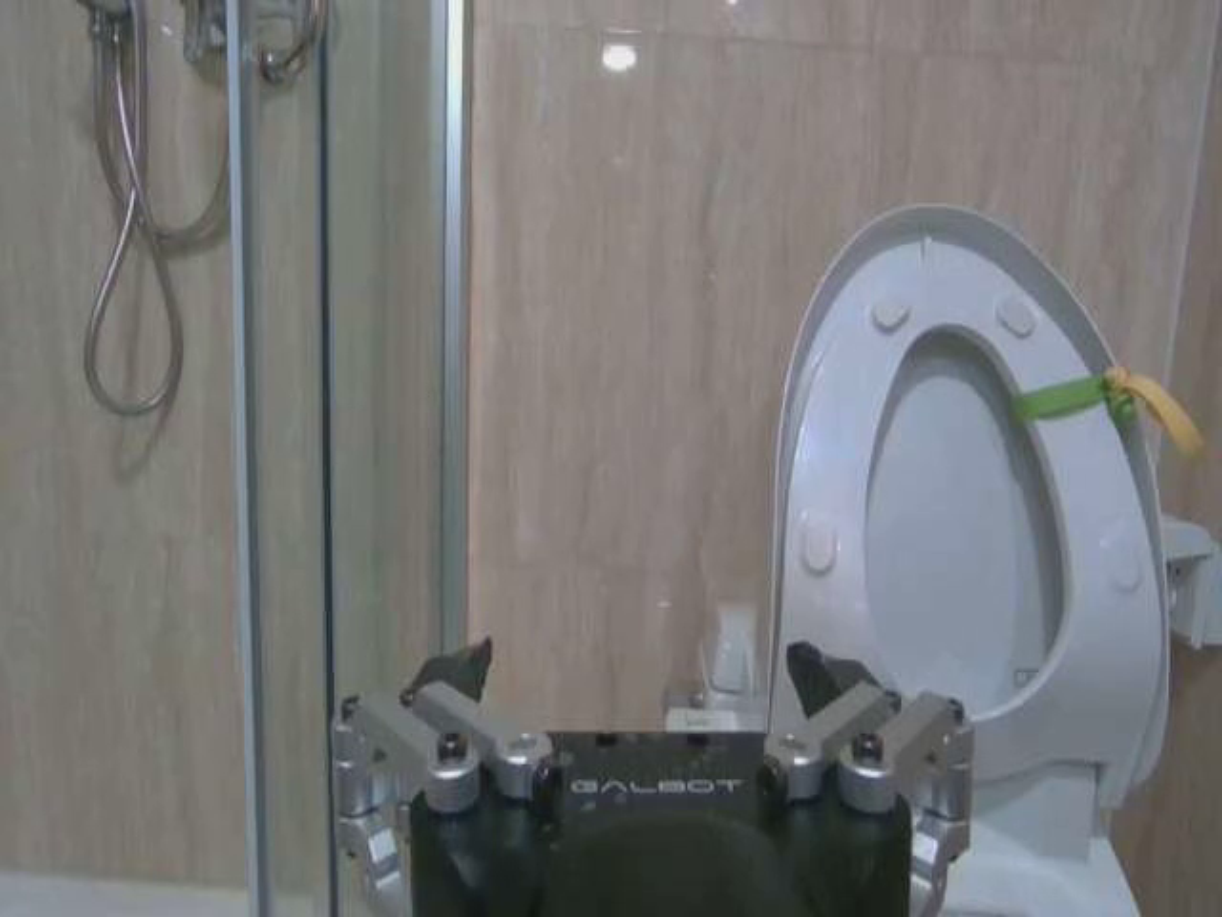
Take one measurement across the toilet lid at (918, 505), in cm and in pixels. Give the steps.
Actual size ≈ 37.7 cm
Opposite edges: (778, 505), (1156, 505)
Size in the image = 1156 - 778 = 378 px
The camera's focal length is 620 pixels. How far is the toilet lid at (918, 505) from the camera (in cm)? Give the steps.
Distance from the camera = focal length · actual size / size in the image = 620 · 37.7 / 378 = 61.8 cm
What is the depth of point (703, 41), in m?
0.895
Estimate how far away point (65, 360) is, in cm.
96.3
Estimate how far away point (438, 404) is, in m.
0.925
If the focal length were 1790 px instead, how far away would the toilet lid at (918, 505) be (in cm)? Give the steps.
Distance from the camera = focal length · actual size / size in the image = 1790 · 37.7 / 378 = 178.5 cm
